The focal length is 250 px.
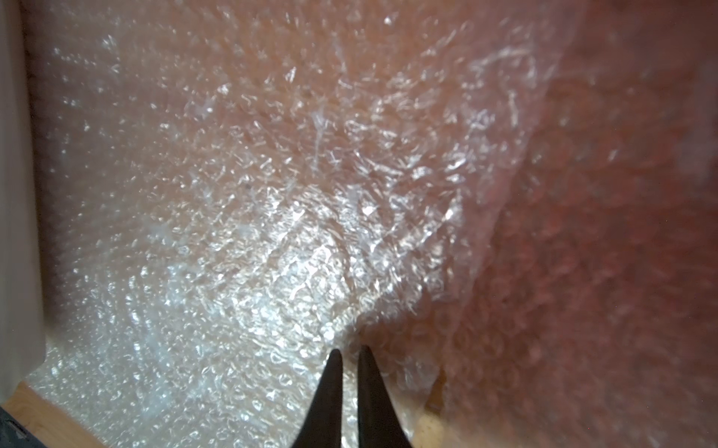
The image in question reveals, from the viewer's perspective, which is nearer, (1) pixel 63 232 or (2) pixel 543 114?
(2) pixel 543 114

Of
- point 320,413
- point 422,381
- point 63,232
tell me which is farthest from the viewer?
point 63,232

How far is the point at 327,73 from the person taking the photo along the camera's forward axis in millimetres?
85

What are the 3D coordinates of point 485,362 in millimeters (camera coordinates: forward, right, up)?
(86, 42, -43)

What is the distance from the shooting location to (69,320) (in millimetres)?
156

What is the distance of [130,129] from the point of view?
115mm

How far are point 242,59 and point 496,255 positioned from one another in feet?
0.362

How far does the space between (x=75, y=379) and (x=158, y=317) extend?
0.107m

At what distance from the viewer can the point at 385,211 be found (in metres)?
0.087

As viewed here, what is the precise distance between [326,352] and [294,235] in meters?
0.047

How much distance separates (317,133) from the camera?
0.089m

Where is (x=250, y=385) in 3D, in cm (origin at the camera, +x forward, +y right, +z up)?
(12.0, -5.2, -7.2)

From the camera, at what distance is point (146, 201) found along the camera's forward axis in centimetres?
12.0

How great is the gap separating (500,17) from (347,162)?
57mm

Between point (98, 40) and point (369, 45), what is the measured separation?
0.431 ft

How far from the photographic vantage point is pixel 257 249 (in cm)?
10.5

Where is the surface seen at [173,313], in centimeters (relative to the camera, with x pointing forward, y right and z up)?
(12.7, -9.6, -4.3)

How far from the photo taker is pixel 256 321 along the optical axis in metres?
0.112

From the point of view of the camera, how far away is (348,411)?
10.4 cm

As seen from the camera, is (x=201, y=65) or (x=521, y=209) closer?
(x=521, y=209)

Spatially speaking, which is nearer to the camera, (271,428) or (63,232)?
(271,428)

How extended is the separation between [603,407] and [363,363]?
2.82 inches

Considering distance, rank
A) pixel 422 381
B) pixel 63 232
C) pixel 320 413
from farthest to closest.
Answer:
1. pixel 63 232
2. pixel 422 381
3. pixel 320 413
